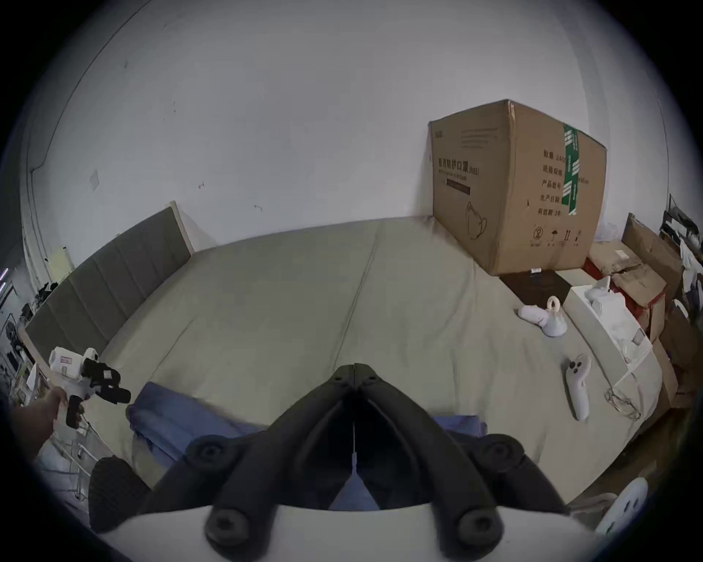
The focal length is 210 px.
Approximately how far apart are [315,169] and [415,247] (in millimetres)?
619

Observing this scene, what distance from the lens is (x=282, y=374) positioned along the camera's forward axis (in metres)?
0.354

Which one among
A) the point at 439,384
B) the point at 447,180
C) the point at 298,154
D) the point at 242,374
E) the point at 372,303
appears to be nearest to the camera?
the point at 439,384

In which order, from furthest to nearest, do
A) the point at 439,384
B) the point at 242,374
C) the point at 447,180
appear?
the point at 447,180, the point at 242,374, the point at 439,384

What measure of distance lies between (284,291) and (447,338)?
450mm

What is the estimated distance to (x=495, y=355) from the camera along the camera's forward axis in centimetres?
31.8

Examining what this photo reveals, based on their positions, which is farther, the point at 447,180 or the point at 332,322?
the point at 447,180

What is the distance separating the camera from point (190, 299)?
62.6cm

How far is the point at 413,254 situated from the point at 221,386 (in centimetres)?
65.5

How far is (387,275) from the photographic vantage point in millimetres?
586

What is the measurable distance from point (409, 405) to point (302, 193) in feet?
3.500

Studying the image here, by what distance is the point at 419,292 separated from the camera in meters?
0.505

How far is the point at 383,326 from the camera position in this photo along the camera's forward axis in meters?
0.430

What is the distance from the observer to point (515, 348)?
1.046 feet

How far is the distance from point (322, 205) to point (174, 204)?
96.5 cm

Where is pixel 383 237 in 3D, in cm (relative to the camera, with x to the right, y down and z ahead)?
(12.8, -17.8, 81.9)

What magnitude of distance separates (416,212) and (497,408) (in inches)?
38.43

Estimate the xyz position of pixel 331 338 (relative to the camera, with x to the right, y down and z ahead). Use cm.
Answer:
(-4.2, 11.8, 41.9)

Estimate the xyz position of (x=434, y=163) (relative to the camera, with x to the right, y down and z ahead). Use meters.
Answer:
(0.400, -0.571, 0.853)

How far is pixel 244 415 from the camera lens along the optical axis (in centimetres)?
28.3

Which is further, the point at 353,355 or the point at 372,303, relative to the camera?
the point at 372,303

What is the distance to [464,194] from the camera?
628 mm

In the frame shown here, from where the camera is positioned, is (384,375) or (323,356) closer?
(384,375)
